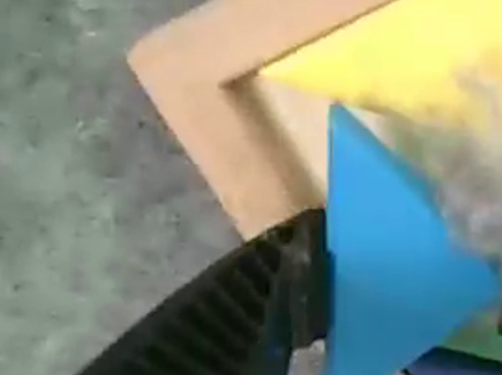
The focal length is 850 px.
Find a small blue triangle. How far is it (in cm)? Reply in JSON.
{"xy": [409, 286], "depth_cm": 11.5}
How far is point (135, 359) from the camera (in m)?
0.09
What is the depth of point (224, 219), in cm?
13.5
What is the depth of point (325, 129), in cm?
12.7
